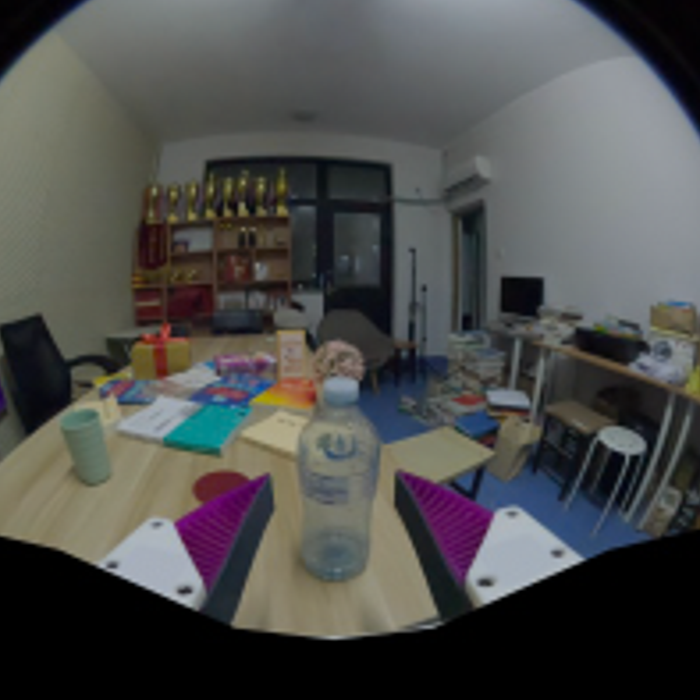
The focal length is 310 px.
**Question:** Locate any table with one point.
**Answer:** x=151, y=495

